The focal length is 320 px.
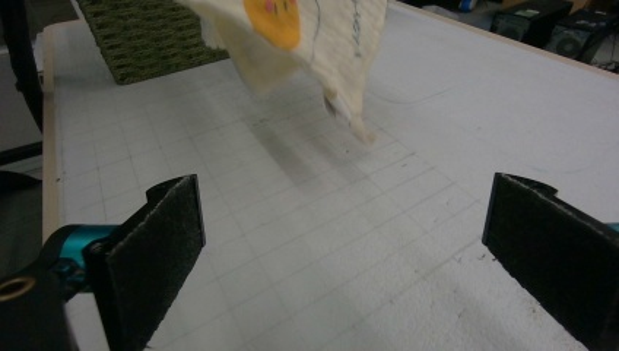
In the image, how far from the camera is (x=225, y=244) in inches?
7.45

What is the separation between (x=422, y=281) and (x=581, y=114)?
24.3cm

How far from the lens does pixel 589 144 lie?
25.3 centimetres

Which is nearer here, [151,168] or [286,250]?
[286,250]

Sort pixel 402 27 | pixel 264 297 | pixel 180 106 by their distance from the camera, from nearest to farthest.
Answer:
pixel 264 297, pixel 180 106, pixel 402 27

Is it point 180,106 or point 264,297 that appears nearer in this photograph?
point 264,297

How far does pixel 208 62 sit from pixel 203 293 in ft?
0.948

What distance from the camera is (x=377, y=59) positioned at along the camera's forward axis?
376 mm

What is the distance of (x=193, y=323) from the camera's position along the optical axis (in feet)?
0.510

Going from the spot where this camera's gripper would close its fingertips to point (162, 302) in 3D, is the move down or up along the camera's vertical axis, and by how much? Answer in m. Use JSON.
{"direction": "down", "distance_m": 0.022}

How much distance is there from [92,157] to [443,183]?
0.270 meters

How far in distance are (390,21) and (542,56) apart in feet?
0.670

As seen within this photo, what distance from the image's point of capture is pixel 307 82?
1.102ft

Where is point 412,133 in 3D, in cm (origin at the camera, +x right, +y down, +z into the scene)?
(8.7, -3.5, 26.7)

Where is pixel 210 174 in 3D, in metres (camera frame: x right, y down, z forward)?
(-0.072, 0.000, 0.234)

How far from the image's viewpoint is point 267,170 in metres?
0.237

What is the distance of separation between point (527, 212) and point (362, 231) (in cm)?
12.0

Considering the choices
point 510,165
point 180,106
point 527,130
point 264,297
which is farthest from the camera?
point 180,106

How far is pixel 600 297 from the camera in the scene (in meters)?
0.061

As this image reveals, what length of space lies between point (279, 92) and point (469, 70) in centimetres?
21.3

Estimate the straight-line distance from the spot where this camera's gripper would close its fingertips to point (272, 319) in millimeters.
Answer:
83

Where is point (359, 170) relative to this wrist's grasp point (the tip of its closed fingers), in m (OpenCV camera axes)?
(0.029, -0.010, 0.123)

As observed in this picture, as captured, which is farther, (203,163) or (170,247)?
(203,163)

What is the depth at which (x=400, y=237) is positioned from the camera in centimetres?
19.1

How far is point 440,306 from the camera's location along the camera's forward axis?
0.160 m

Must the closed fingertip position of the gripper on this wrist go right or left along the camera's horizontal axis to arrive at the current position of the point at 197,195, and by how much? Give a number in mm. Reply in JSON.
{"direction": "left", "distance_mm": 43}

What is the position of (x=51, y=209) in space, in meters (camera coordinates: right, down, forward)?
(-0.174, 0.023, 0.213)
